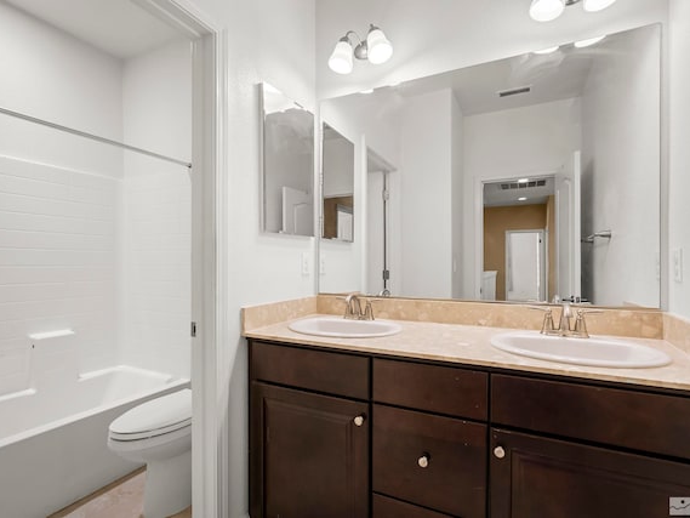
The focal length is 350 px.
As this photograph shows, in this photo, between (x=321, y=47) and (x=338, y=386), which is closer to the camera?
(x=338, y=386)

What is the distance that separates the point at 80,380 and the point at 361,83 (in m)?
2.63

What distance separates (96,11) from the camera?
2099 mm

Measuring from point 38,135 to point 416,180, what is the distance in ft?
7.98

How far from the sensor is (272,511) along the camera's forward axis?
143 centimetres

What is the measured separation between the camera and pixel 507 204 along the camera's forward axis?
159 cm

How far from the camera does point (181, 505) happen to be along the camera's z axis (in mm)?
1680

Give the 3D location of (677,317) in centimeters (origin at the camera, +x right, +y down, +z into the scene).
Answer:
(114, 20, 115)

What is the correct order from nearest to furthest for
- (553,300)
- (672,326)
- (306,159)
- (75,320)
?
(672,326), (553,300), (306,159), (75,320)

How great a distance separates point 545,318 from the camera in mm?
1361

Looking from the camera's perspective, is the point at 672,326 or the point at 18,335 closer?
the point at 672,326

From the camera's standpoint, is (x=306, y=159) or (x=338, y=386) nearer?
(x=338, y=386)

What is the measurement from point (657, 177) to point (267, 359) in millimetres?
1665

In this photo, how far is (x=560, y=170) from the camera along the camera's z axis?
147cm

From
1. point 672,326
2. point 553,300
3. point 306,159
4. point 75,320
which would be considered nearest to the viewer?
point 672,326

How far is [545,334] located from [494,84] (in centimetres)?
113

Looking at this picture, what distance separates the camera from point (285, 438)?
1.38 metres

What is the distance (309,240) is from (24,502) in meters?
1.71

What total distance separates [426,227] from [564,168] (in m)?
0.65

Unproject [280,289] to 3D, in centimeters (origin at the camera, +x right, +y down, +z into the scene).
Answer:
(-31, 15, 170)

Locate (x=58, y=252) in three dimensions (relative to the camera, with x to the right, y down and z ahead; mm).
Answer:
(-1909, -41, 2371)

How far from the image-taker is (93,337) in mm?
2496

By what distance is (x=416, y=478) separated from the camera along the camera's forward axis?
1.14 m
